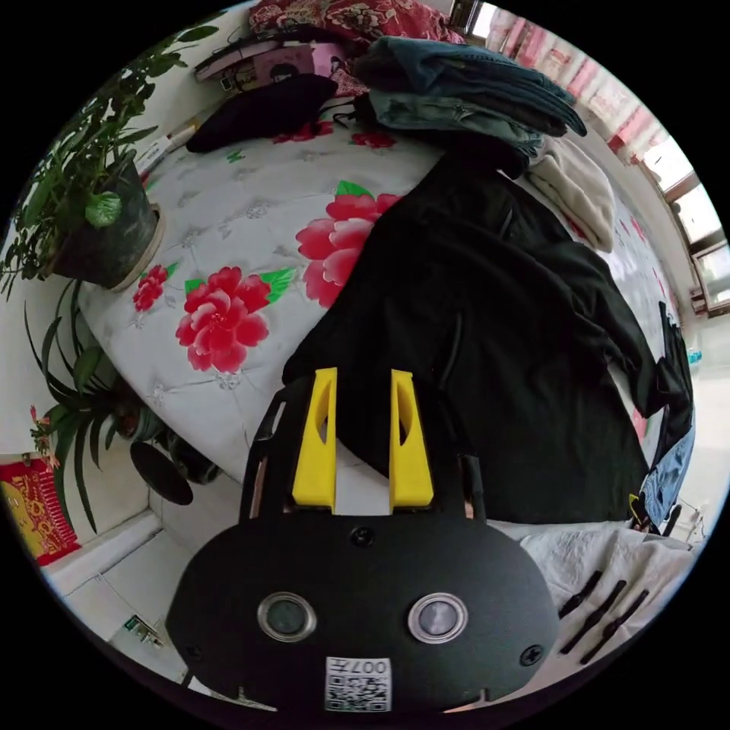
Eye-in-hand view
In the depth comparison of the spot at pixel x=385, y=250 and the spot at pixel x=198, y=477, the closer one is the spot at pixel x=385, y=250.
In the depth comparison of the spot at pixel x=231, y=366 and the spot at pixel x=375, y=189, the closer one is the spot at pixel x=231, y=366.
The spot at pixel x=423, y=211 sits 22 cm from the camera.
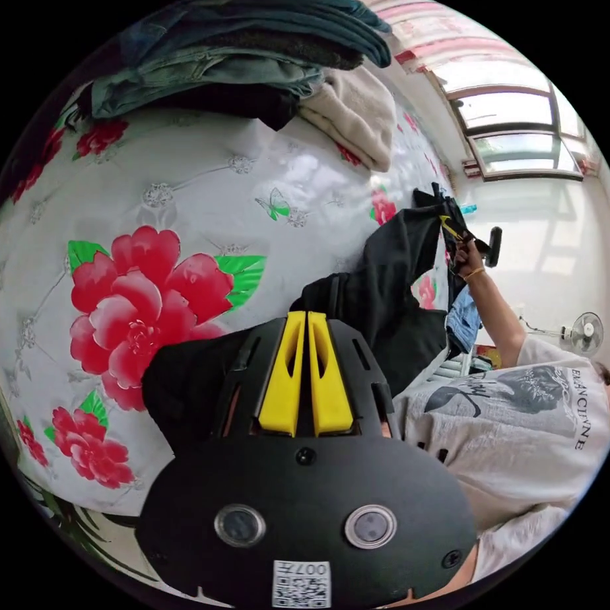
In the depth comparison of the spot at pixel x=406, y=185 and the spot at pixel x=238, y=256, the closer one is the spot at pixel x=238, y=256.
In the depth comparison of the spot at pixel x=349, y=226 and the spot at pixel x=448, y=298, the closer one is the spot at pixel x=349, y=226.
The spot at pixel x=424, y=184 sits 69 cm from the camera.
